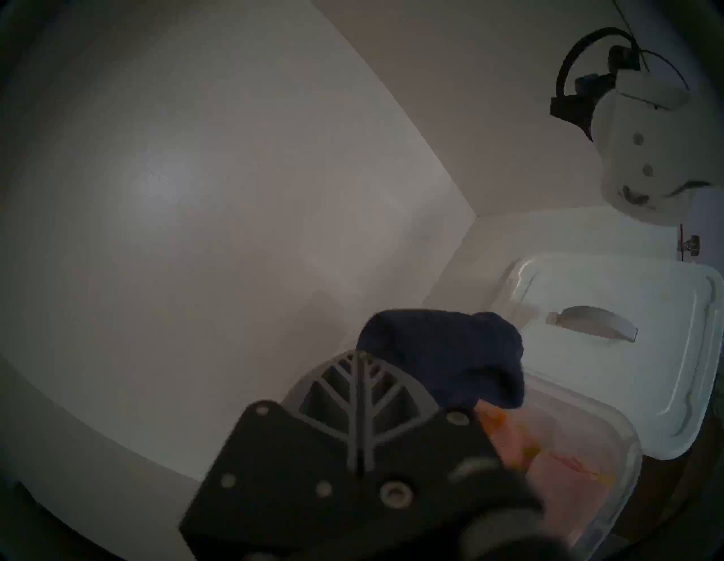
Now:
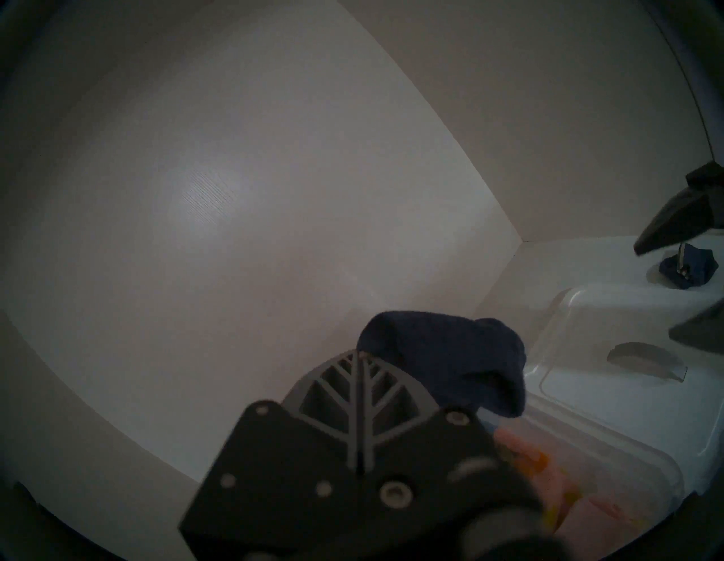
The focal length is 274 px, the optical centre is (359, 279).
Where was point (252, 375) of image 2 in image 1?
[224, 365]
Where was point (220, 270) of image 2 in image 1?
[180, 265]
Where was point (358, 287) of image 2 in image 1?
[321, 270]
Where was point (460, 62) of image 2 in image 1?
[409, 43]
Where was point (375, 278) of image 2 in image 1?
[337, 261]
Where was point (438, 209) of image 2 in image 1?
[394, 189]
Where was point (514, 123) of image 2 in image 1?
[463, 103]
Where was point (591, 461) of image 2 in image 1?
[549, 417]
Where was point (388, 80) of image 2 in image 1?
[339, 62]
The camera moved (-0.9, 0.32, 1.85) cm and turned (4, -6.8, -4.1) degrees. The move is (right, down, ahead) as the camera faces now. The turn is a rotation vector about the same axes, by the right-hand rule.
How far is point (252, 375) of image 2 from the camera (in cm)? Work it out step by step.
In image 1: (224, 365)
Lens distortion: small
Corrected for the turn = (224, 365) rotated by (-4, 6.8, 4.1) degrees = (254, 373)
Parallax in x = 254 - 252 = 2 px, too small to triangulate
Estimated depth ≈ 51.5 cm
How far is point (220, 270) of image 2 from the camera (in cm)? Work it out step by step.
In image 1: (180, 265)
Lens distortion: too large to triangulate
Estimated depth ≈ 48.7 cm
